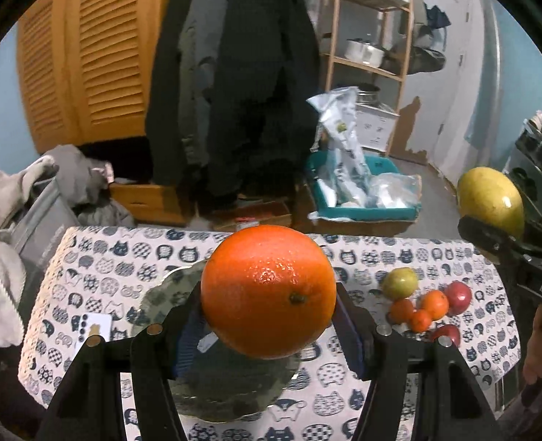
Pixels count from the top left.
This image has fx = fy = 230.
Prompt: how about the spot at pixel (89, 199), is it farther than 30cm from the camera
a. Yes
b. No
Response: a

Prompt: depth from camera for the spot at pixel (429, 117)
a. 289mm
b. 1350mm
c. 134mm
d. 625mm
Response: b

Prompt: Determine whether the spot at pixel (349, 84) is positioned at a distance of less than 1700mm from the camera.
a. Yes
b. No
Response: a

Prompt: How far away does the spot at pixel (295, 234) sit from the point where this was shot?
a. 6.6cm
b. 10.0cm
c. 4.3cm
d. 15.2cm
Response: b

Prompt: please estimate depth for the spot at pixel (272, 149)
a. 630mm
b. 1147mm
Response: a

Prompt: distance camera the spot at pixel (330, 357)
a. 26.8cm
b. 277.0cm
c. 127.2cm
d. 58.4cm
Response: a

